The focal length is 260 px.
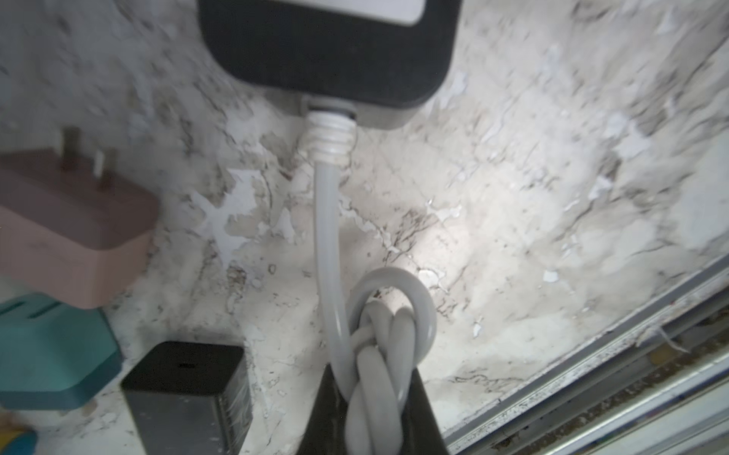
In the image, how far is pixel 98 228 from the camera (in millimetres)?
92

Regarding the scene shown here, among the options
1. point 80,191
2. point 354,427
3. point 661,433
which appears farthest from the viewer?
point 661,433

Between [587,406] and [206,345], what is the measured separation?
230 millimetres

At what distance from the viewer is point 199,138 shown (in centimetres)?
10.5

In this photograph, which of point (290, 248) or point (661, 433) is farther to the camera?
point (661, 433)

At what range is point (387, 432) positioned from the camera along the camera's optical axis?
5.9 centimetres

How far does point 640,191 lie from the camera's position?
10.8 centimetres

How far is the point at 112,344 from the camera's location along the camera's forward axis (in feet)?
0.442

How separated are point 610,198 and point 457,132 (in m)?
0.074

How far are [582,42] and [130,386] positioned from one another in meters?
0.224

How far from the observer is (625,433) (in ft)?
0.513

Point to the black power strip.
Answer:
(327,38)

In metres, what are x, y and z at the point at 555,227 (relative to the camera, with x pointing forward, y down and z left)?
(0.114, 0.000, -0.086)

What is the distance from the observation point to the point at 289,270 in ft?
0.406

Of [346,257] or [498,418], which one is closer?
[346,257]

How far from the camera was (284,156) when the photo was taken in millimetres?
106

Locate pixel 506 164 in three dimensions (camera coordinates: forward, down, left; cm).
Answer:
(10.5, -2.4, -5.9)

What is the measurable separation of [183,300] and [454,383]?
15.4 cm

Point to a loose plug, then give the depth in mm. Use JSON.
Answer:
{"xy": [70, 237], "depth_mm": 92}
